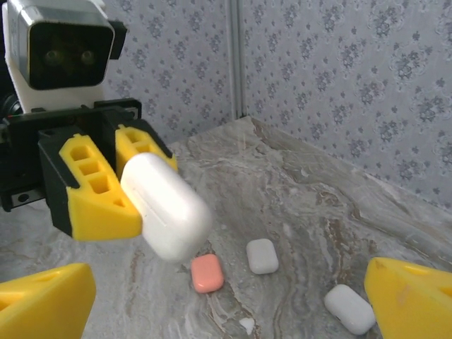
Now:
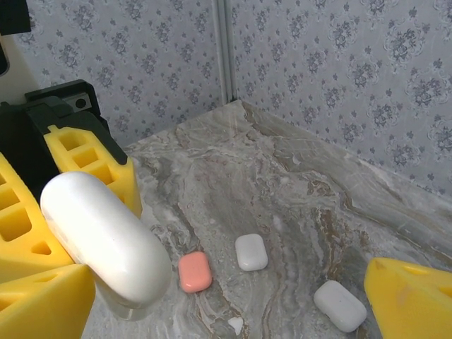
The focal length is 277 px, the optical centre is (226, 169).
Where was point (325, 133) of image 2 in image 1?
[333, 149]
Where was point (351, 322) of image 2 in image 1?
[361, 325]
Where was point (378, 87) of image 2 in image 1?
[384, 105]
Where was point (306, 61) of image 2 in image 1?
[314, 80]
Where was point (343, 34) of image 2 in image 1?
[351, 55]
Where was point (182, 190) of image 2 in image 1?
hidden
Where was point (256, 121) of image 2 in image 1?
[265, 136]
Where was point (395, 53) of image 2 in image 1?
[400, 72]
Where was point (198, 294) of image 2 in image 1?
[209, 294]
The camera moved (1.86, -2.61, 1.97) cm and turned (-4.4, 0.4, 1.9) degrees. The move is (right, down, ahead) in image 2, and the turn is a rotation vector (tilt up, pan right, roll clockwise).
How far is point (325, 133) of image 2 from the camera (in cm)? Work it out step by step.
In image 1: (333, 149)
Lens distortion: small
With the camera's turn undone = (333, 149) rotated by (4.4, -0.4, -1.9) degrees = (331, 124)
Shift in y = 124 - 133 = -9 px, too small to triangulate
Depth by eye ≈ 66.5 cm
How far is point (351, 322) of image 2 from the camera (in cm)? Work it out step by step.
In image 1: (361, 325)
Lens distortion: small
With the camera's turn undone = (361, 325) rotated by (4.4, -0.4, -1.9) degrees = (358, 293)
Shift in y = 293 - 322 = -29 px
Pixels from centre = 293 - 169 = 124 px
Depth = (focal length × move down - pixels from centre × move ahead) / shift = (277 × (-2.61) - 124 × 1.97) / (-29) = (-722.97 - 244.28) / (-29) = -967.25 / (-29) = 33.4 cm
